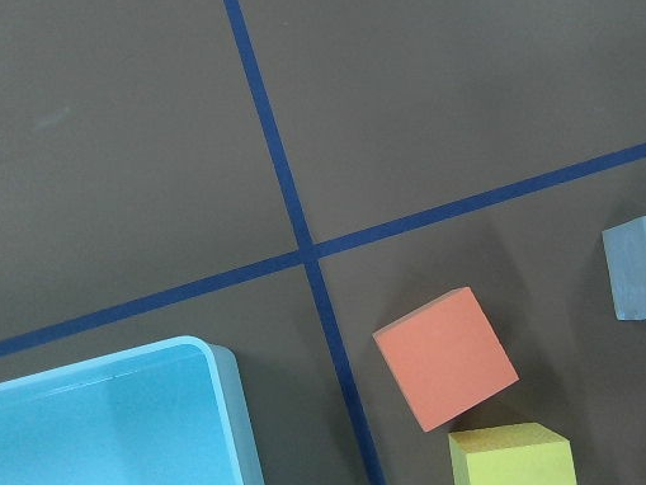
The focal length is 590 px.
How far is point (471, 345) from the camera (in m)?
0.337
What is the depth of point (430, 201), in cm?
40.7
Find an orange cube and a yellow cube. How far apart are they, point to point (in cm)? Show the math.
Orange cube: at (443, 352), depth ≈ 33.6 cm
Yellow cube: at (514, 471), depth ≈ 32.6 cm
Offset across the image ≈ 7.5 cm
Depth offset = 33.6 - 32.6 = 1.0 cm
Distance = √(offset across the image² + depth offset²) = √(7.5² + 1.0²) = 7.6 cm
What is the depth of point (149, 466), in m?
0.378
